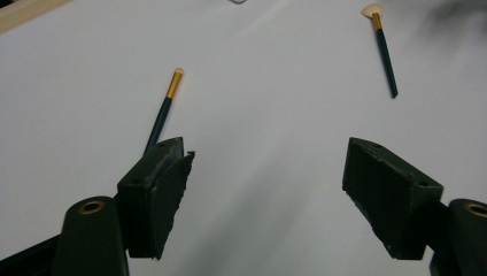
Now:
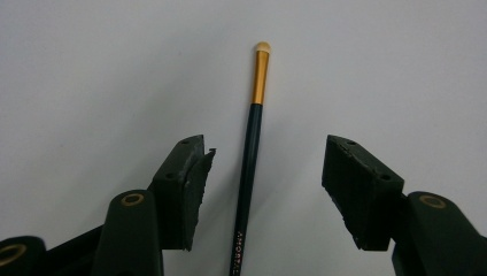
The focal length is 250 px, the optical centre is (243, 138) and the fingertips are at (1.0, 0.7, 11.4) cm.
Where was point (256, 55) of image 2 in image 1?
[173, 74]
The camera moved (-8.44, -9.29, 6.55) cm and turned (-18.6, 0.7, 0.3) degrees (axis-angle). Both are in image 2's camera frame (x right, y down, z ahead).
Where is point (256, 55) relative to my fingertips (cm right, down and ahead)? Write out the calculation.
Match in image 1: (173, 74)
Lens distortion: small
With the camera's turn undone = (173, 74) rotated by (18.6, -0.7, -0.3) degrees = (158, -24)
Parallax in x = 158 − 256 = -98 px
Pixels from centre = 158 − 243 = -85 px
Depth = (focal length × move right − pixels from centre × move ahead) / parallax = (250 × (-8.44) − (-85) × 6.55) / (-98) = (-2110 − (-556.75)) / (-98) = -1553.25 / (-98) = 15.8 cm
Right of the camera = (x − centre x) × depth / focal length = (256 − 243) × 15.8 / 250 = 0.8 cm
Down from the camera = (y − centre y) × depth / focal length = (55 − 138) × 15.8 / 250 = -5.2 cm
From the fingertips = (right, down, depth) − fingertips = (0.8, -5.2, 15.8) − (1.0, 0.7, 11.4) = (-0.2, -5.9, 4.4) cm
Between the fingers? no
